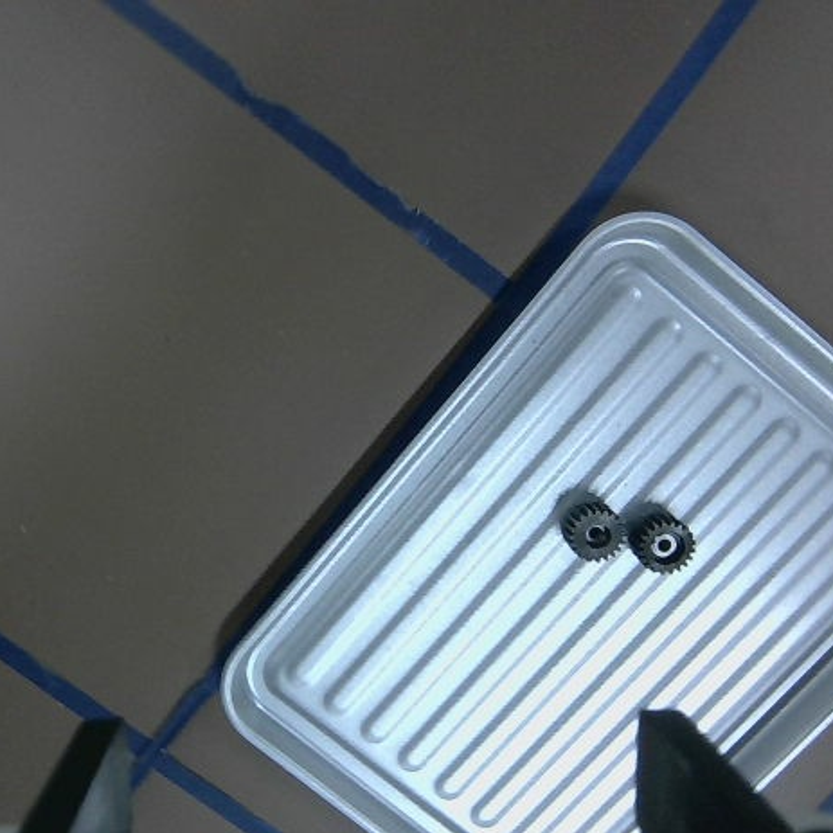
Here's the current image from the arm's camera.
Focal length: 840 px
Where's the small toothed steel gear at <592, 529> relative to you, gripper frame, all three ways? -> right by 9.4 cm, up by 0.3 cm and forward by 16.1 cm
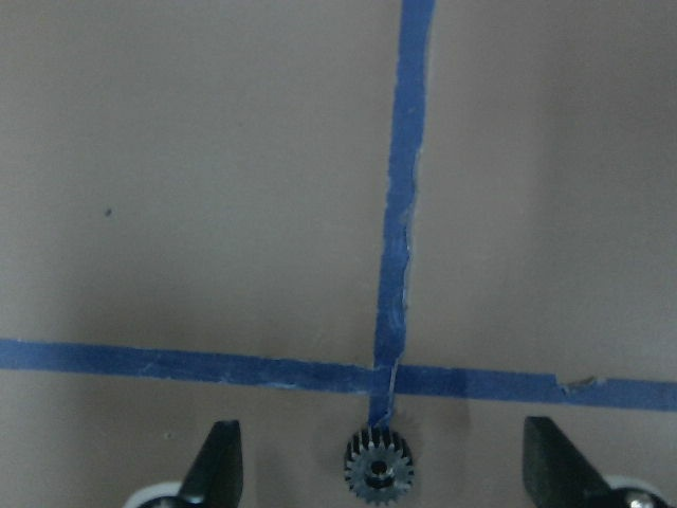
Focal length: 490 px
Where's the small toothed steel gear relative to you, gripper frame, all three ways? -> left by 0.0 cm, down by 0.8 cm and back by 0.5 cm
